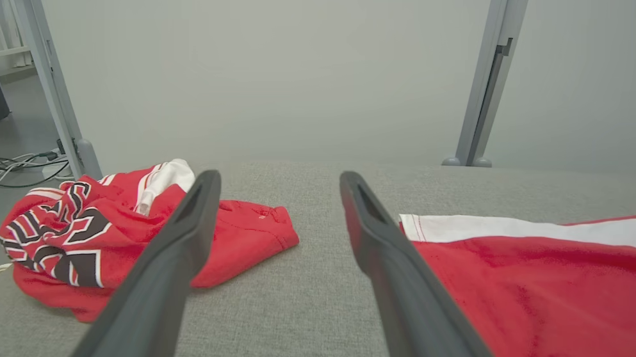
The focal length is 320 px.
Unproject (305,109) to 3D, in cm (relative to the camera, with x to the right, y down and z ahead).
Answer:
(-2.9, -15.6, 70.9)

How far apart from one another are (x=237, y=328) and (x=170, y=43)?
0.65m

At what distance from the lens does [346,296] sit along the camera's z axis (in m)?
0.24

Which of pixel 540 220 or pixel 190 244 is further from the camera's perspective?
pixel 540 220

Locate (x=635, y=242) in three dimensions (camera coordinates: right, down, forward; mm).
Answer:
(260, 53, 270)

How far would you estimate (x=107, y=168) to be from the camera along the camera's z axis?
841mm

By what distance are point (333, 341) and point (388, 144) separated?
574 millimetres

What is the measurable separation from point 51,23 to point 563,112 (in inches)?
45.54

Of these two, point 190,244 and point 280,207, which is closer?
point 190,244

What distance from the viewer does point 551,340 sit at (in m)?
0.19

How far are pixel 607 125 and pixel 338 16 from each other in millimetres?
609

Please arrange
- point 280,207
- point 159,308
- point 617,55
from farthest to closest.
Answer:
point 617,55 → point 280,207 → point 159,308

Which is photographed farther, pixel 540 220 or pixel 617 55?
pixel 617 55

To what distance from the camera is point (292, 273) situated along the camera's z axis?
0.863 ft

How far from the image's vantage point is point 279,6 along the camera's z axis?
602 mm

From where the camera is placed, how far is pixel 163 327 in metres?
0.06

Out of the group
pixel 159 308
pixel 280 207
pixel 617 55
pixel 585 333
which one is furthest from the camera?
pixel 617 55

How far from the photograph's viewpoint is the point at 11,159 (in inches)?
45.19

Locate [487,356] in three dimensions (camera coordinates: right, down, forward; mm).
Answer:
(29, 31, 57)

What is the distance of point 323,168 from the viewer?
0.44 m

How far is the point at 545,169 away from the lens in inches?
29.22

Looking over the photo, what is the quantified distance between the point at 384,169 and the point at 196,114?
0.51 meters

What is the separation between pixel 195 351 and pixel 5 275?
225 millimetres
